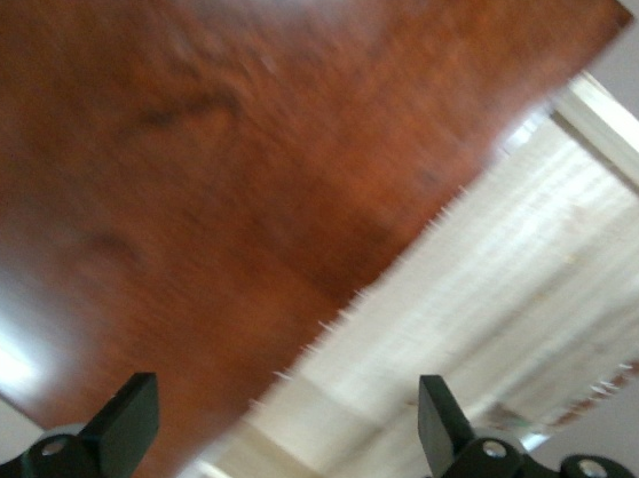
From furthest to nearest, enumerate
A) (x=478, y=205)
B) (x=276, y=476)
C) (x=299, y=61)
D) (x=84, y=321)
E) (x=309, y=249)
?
1. (x=276, y=476)
2. (x=478, y=205)
3. (x=84, y=321)
4. (x=309, y=249)
5. (x=299, y=61)

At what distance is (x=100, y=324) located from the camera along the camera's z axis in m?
0.229

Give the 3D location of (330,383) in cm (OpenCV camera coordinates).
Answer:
(0.8, 10.9, 33.5)

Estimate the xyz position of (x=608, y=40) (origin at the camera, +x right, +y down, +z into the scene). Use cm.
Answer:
(10.2, -7.0, 15.5)

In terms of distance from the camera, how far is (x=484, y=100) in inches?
6.60

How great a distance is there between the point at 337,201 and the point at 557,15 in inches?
4.15

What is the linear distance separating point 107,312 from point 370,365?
0.611ft

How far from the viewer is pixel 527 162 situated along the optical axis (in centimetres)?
27.3

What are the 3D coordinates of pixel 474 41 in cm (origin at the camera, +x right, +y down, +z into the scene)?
(5.7, -7.3, 16.2)

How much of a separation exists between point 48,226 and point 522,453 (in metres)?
0.221

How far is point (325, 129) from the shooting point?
0.593 ft

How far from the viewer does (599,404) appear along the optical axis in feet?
1.399

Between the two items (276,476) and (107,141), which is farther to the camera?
(276,476)

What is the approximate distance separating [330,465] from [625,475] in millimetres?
298

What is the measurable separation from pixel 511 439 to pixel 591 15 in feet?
0.472

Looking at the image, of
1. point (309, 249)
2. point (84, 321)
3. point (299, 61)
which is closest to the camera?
point (299, 61)

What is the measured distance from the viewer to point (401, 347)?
1.054 feet

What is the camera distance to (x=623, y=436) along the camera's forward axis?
43.4 centimetres

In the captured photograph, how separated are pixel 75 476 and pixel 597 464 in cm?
11.1

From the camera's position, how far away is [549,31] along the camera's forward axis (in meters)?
0.157

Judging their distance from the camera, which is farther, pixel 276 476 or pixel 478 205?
pixel 276 476

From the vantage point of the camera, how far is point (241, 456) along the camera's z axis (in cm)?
32.8

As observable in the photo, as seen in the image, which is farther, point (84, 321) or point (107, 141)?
point (84, 321)
